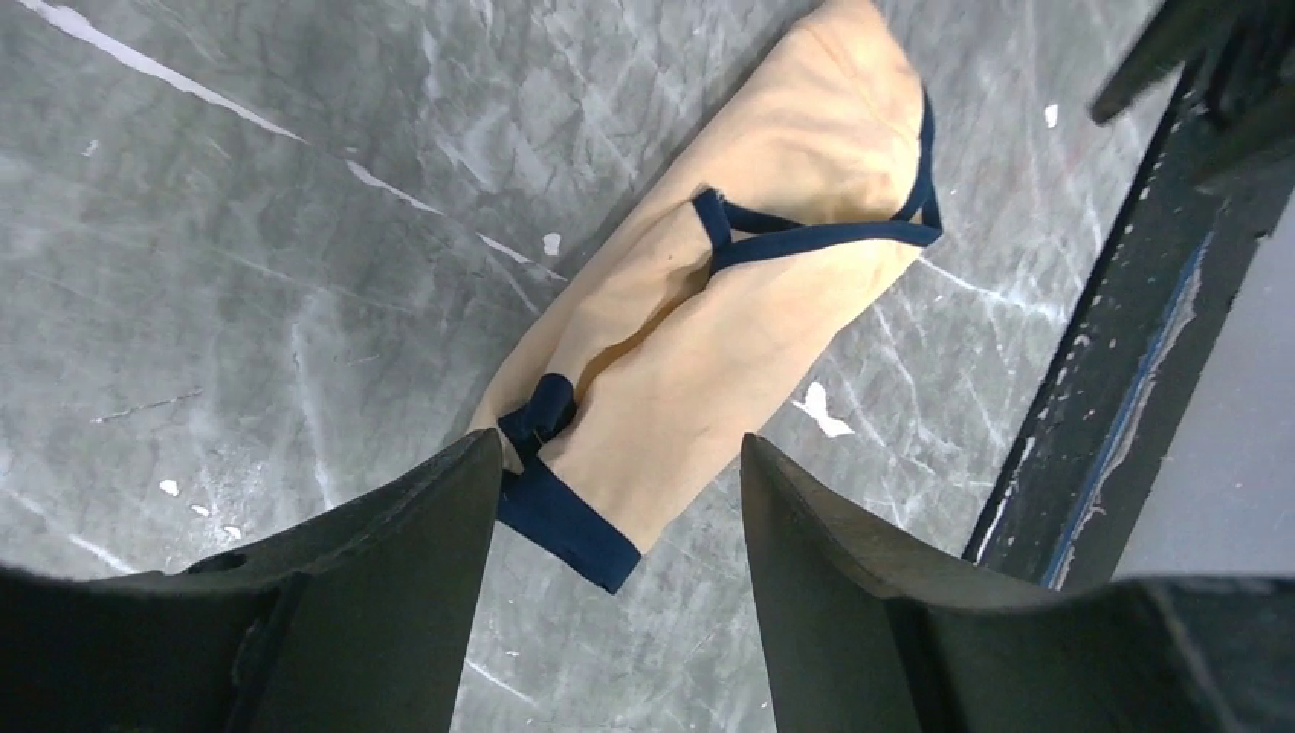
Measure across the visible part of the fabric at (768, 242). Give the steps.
Real size ≈ 21.2 cm
Edges: (518, 530), (915, 74)
Size in the image = √((915 - 518)² + (530 - 74)²) = 605 px
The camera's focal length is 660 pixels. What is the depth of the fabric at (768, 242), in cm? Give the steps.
Depth = focal length · real size / size in the image = 660 · 21.2 / 605 = 23.1 cm
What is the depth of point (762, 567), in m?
0.12
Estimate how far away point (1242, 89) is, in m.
0.34
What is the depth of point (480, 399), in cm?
21.1
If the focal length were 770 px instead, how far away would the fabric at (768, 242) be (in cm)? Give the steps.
Depth = focal length · real size / size in the image = 770 · 21.2 / 605 = 27.0 cm
